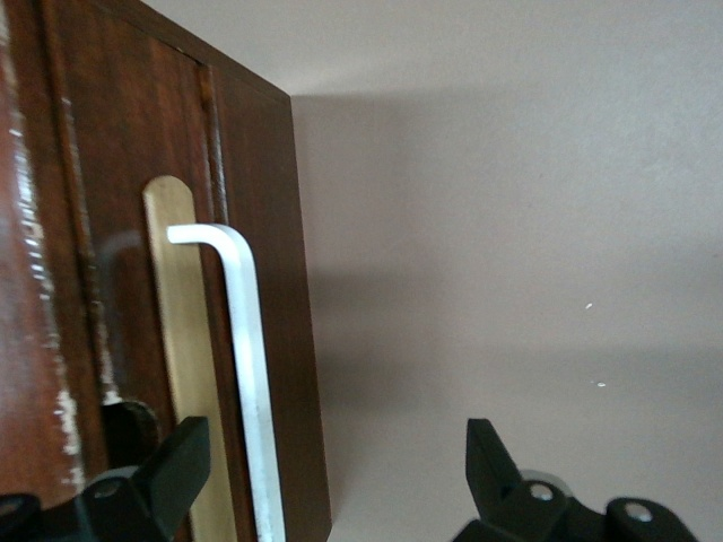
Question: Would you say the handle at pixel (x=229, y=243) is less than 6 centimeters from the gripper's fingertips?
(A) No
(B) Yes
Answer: A

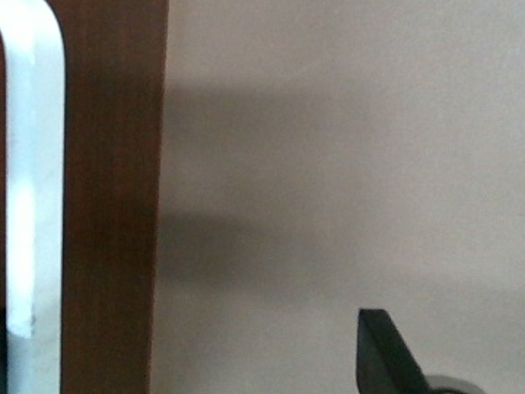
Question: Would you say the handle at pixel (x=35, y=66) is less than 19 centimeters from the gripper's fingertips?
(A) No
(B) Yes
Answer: B

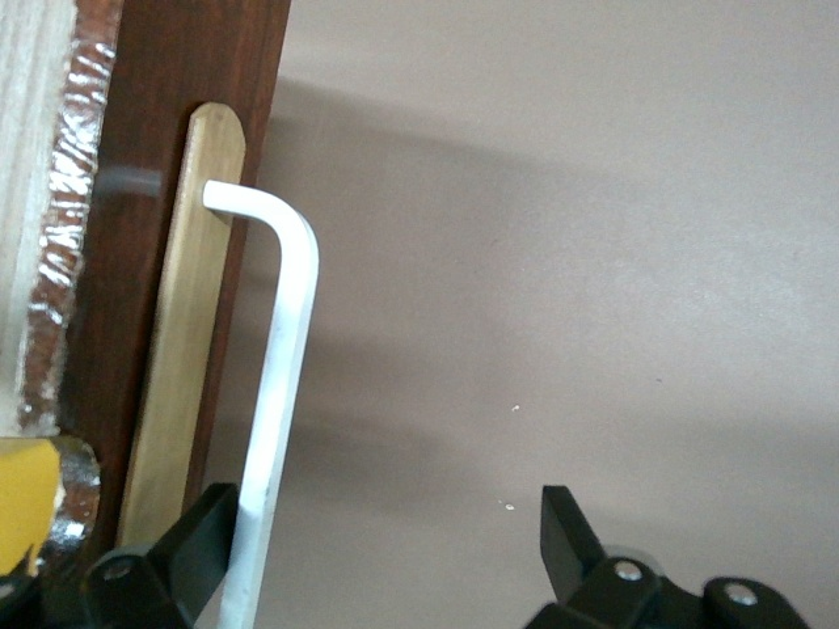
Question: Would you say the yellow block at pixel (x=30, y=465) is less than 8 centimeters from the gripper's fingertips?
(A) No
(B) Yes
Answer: A

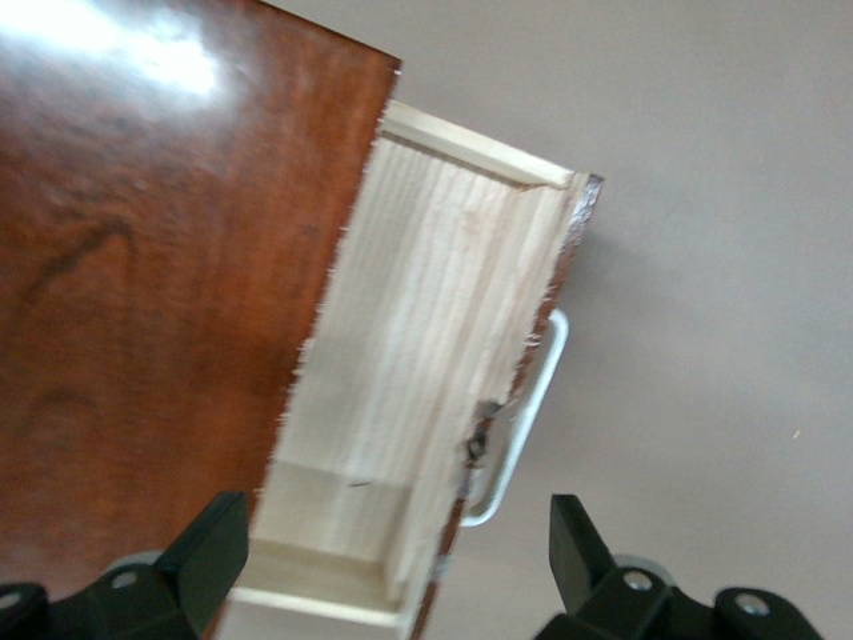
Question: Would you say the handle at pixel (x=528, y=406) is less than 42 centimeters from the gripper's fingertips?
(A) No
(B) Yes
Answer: B

